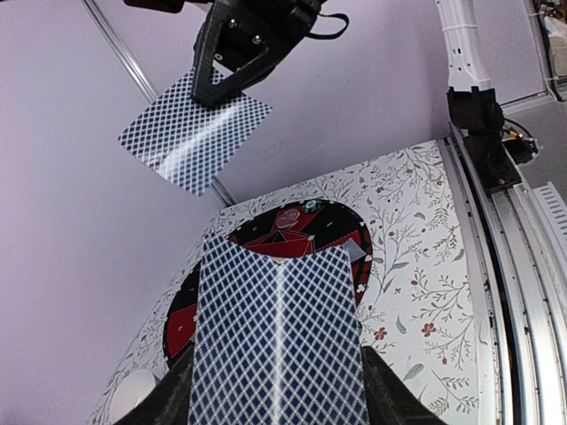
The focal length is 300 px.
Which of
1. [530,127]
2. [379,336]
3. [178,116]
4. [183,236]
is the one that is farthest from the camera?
[183,236]

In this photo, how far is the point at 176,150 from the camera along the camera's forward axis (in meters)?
0.16

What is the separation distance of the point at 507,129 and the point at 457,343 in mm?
449

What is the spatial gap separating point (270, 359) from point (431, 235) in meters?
0.41

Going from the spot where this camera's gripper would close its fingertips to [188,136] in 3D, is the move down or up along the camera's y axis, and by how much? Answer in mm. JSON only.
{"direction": "up", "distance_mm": 93}

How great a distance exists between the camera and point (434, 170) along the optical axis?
54.6cm

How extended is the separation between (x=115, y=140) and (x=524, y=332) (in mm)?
921

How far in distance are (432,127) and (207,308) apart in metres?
0.76

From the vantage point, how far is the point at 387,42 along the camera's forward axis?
0.59 m

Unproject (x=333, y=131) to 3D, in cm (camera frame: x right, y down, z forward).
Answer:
(14.0, -20.5, 78.0)

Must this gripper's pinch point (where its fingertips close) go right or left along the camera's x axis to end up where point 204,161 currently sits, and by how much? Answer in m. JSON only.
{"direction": "left", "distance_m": 0.043}

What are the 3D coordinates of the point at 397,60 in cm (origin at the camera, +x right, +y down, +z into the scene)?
(27.2, -34.6, 61.5)

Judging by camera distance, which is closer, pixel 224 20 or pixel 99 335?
pixel 224 20

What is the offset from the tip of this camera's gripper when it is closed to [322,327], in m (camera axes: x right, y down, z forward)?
(0.013, -0.013, -0.002)

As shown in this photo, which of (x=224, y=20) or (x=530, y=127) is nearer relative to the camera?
(x=224, y=20)

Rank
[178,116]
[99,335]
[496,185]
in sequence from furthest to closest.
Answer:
[99,335] > [496,185] > [178,116]

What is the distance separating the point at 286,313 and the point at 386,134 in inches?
28.84

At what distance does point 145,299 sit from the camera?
69.7cm

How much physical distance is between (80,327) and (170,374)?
652 millimetres

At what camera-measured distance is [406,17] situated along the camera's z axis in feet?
1.79

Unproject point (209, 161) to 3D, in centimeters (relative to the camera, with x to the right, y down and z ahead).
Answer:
(-4.0, -2.6, 16.4)

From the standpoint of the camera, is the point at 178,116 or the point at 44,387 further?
the point at 44,387

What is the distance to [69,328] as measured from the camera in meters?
0.51

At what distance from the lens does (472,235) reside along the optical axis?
0.40m

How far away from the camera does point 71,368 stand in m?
0.48

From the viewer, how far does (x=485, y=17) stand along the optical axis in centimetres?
48.1

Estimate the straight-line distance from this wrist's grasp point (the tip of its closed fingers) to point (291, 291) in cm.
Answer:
2.5
